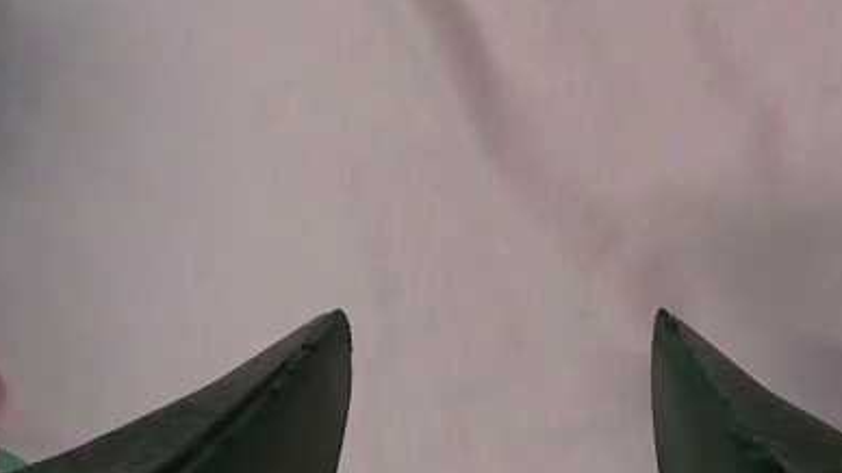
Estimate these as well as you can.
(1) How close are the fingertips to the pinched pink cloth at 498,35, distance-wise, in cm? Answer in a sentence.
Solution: I estimate 9.7 cm.
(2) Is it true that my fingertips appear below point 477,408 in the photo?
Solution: No.
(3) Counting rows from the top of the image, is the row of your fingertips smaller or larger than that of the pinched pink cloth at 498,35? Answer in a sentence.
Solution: The row number is larger for the fingertips.
